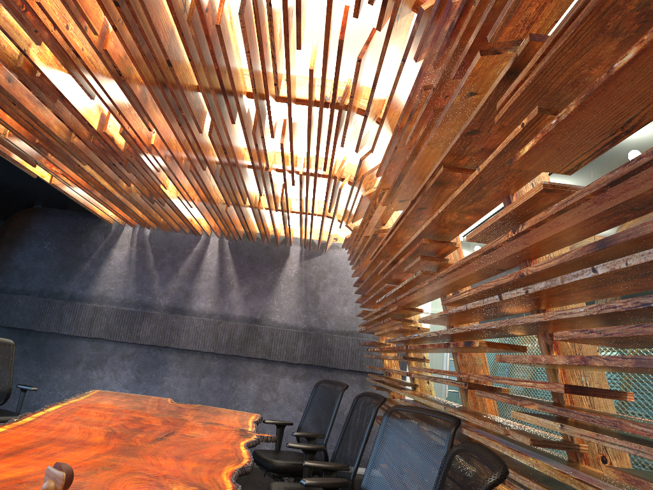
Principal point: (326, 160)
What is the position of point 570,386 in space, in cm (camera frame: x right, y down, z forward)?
(71, 65, 162)

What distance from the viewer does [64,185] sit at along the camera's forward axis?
663cm

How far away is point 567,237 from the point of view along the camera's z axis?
1.79 m

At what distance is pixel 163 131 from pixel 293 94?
1380mm

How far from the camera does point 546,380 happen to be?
411cm

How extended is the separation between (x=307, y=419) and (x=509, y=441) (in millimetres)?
3180

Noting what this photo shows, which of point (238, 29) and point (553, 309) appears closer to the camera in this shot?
point (553, 309)

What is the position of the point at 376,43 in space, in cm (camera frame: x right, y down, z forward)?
(36, -84, 398)

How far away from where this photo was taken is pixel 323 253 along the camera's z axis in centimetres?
851

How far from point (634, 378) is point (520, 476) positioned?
1.37 m

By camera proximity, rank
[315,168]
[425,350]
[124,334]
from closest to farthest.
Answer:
[425,350]
[315,168]
[124,334]

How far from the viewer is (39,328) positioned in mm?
7960

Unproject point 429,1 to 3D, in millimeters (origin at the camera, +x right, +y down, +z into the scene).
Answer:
(429, -664, 2329)

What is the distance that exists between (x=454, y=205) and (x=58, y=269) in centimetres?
742

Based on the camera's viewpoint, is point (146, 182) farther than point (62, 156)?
Yes

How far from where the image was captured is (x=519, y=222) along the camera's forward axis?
202 cm

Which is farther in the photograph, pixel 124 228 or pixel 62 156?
pixel 124 228

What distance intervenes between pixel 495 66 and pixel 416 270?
6.21 ft

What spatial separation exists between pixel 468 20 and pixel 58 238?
799cm

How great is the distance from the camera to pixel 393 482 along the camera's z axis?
9.46 ft

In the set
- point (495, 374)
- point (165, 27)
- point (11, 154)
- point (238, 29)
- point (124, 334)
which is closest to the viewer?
point (165, 27)

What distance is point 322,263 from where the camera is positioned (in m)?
8.46

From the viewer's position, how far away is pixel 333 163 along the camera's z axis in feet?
15.2
